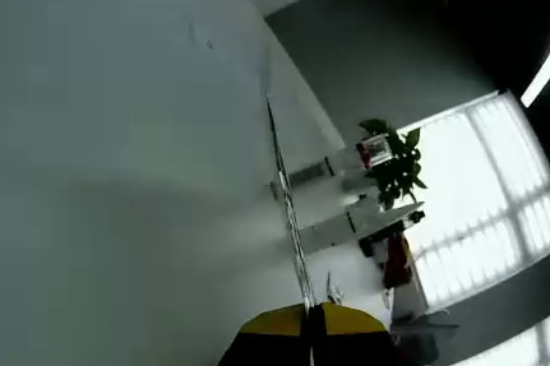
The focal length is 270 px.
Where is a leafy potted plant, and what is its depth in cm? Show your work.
Position in the image: (397, 175)
Edges: (389, 125), (398, 197)
Apparent span = √((398 - 389)² + (197 - 125)²) = 73 px
Real span ≈ 29.7 cm
Depth = focal length · real span / apparent span = 270 · 29.7 / 73 = 109.8 cm
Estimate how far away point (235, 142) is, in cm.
30.5
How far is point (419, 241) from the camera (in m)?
2.229
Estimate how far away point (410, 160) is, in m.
1.005
